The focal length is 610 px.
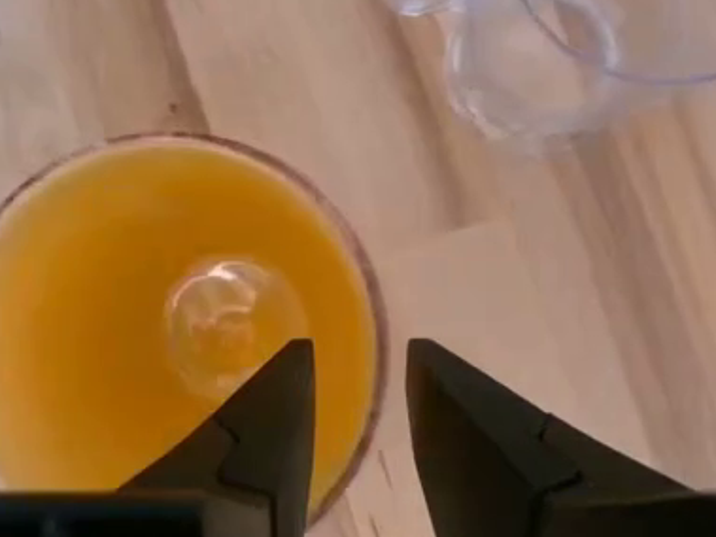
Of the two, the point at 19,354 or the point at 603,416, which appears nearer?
the point at 19,354

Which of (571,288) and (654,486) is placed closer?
(654,486)

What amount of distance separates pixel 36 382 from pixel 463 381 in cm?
9.2

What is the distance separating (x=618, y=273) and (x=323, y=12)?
142mm

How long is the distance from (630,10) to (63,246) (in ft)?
0.701

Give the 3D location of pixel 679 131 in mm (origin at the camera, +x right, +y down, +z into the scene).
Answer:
(116, -50, 232)

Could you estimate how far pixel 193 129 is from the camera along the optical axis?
220mm

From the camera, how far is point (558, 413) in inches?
8.84

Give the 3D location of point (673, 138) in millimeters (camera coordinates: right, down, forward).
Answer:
(114, -47, 231)

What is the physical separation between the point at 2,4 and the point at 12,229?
0.149 meters

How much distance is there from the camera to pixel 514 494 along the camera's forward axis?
0.068m

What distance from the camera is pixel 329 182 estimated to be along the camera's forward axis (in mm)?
222

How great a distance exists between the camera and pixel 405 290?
22.2 cm

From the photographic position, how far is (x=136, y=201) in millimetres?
129

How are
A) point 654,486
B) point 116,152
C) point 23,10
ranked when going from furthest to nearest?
point 23,10 → point 116,152 → point 654,486

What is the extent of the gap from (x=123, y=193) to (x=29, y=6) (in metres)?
0.141

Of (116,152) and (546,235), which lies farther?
(546,235)

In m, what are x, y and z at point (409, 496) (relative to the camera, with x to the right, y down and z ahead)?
(0.017, 0.079, 0.219)

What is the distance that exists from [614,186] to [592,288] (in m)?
0.038

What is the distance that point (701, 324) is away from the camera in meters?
0.229

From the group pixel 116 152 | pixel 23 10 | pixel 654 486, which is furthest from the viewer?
pixel 23 10

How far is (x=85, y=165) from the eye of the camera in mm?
117

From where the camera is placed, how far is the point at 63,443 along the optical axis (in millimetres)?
130
